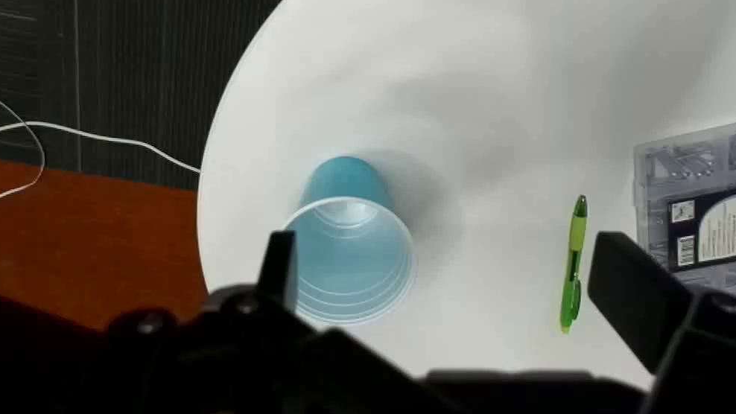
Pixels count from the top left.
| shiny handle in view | no |
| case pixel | <718, 202> |
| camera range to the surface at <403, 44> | 40.7 cm |
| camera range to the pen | 49.1 cm |
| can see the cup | yes |
